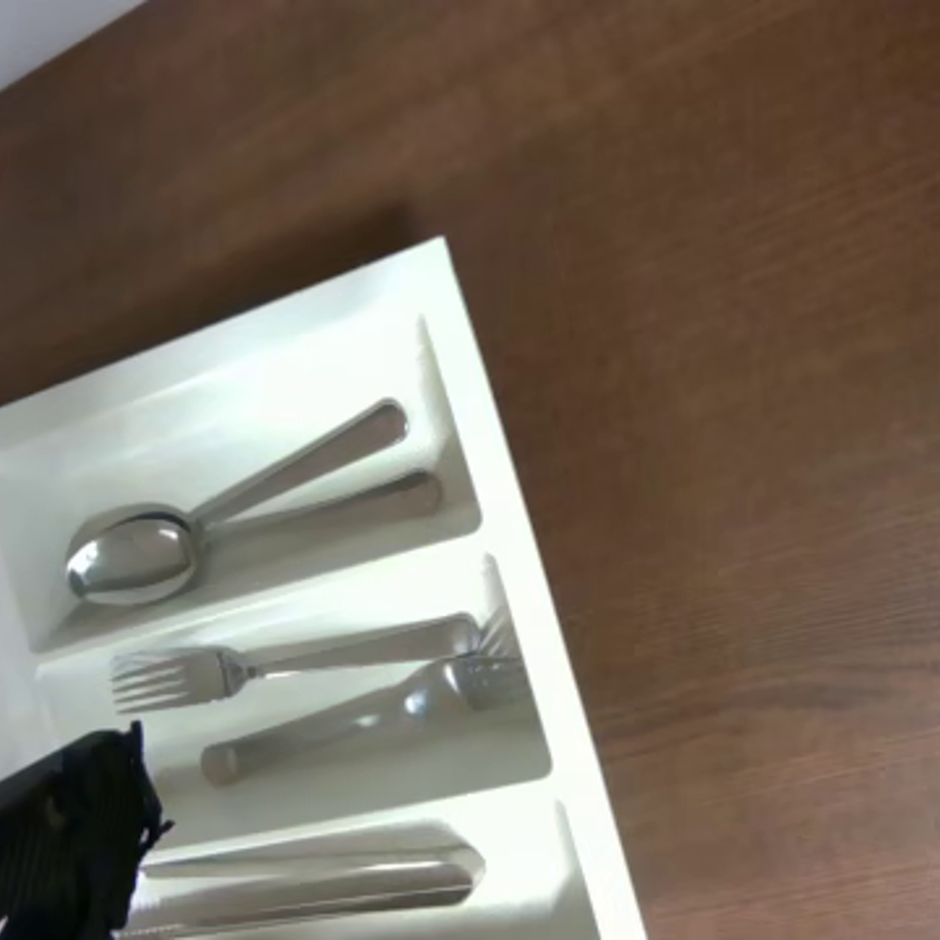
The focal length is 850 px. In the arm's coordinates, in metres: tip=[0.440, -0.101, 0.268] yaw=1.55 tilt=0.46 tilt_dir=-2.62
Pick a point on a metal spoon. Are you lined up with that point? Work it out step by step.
Metal spoon: at (137, 547)
Where the gripper would land: (708, 528)
Error right in the picture ~ -0.273 m
Error up in the picture ~ -0.015 m
Picture right, in the arm's axes = (cos(yaw), sin(yaw)) = (cos(1.55), sin(1.55)) = (0.021, 1.000)
Picture up, in the arm's axes = (-sin(yaw), cos(yaw)) = (-1.000, 0.021)
Move = error right * picture right + error up * picture up = -0.273 * (0.021, 1.000) + (-0.015) * (-1.000, 0.021) = (0.009, -0.273) m
New position = tip + move = (0.440, -0.101) + (0.009, -0.273) = (0.449, -0.374) m
Length of the move = sqrt(0.009**2 + (-0.273)**2) = 0.273 m
Lined up (within 0.02 m)? 0.273 >= 0.02, so no
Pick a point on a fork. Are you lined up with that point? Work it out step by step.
Fork: at (176, 677)
Where the gripper would land: (708, 528)
Error right in the picture ~ -0.260 m
Error up in the picture ~ -0.081 m
Picture right, in the arm's axes = (cos(yaw), sin(yaw)) = (cos(1.55), sin(1.55)) = (0.021, 1.000)
Picture up, in the arm's axes = (-sin(yaw), cos(yaw)) = (-1.000, 0.021)
Move = error right * picture right + error up * picture up = -0.260 * (0.021, 1.000) + (-0.081) * (-1.000, 0.021) = (0.076, -0.262) m
New position = tip + move = (0.440, -0.101) + (0.076, -0.262) = (0.516, -0.363) m
Length of the move = sqrt(0.076**2 + (-0.262)**2) = 0.273 m
Lined up (within 0.02 m)? 0.273 >= 0.02, so no
